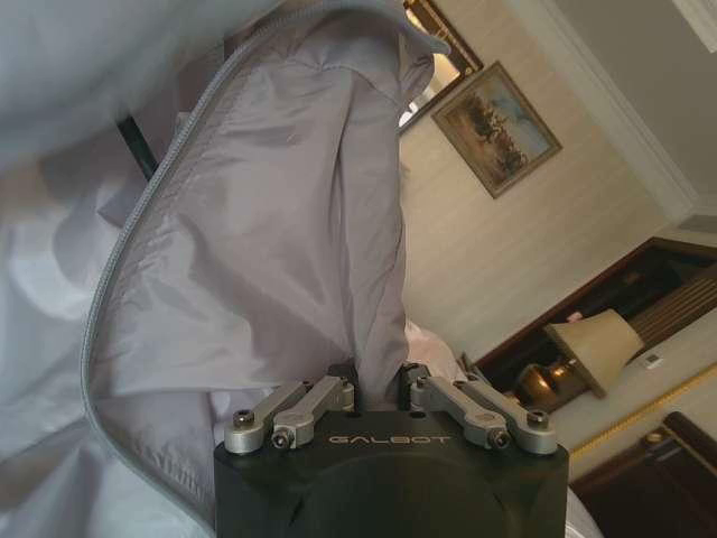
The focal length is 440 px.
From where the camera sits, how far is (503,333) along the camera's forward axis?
141.64 inches

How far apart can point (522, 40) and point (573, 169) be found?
1022 mm

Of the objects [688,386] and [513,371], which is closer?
[688,386]

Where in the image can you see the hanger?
(138, 149)

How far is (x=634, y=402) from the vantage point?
2.051 meters

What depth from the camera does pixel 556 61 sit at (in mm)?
3190

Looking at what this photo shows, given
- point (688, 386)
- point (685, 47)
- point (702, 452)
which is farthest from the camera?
point (685, 47)

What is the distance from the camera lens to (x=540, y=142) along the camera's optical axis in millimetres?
3299

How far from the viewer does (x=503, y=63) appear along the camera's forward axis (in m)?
3.234

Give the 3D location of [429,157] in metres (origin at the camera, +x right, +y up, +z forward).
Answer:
(0.599, 0.892, 3.420)

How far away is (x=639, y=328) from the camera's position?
96.85 inches

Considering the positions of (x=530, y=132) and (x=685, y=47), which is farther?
(x=530, y=132)

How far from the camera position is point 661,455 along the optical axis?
166.0 centimetres

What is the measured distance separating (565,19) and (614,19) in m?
0.502

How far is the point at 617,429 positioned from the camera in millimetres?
1990

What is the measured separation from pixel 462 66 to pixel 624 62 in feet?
3.476

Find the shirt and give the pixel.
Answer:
(281, 224)

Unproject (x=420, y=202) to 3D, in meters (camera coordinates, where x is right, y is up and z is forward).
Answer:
(0.539, 0.552, 3.492)

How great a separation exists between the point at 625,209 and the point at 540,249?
0.686m
